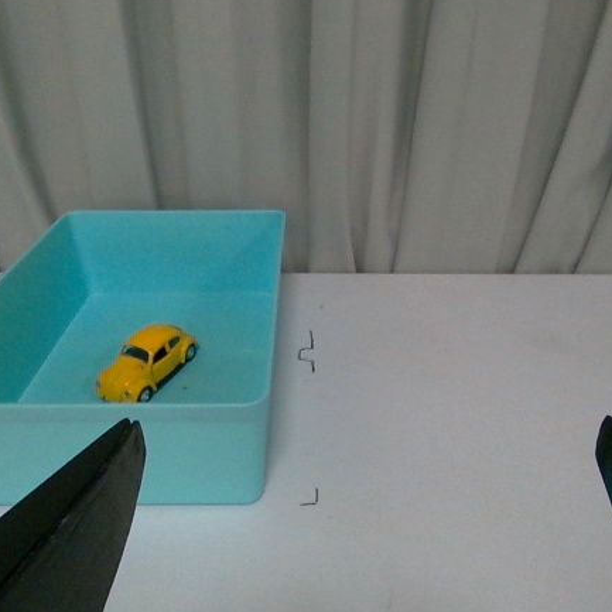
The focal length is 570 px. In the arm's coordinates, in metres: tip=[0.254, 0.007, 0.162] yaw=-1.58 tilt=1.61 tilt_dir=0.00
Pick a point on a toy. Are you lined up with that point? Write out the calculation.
Toy: at (146, 362)
Where the gripper would land, going straight down: below the image
Gap right in the image: about -0.138 m
Gap up in the image: about 0.300 m
Image right, in the arm's axes = (cos(yaw), sin(yaw)) = (cos(-1.58), sin(-1.58)) = (-0.009, -1.000)
Image up, in the arm's axes = (-sin(yaw), cos(yaw)) = (1.000, -0.009)
Move = gap right * image right + gap up * image up = -0.138 * (-0.009, -1.000) + 0.300 * (1.000, -0.009) = (0.301, 0.135) m
Goal = tip + move = (0.254, 0.007) + (0.301, 0.135) = (0.555, 0.142) m
Distance to move = sqrt(0.301^2 + 0.135^2) = 0.330 m
Lined up (within 0.02 m)? 0.330 >= 0.02, so no
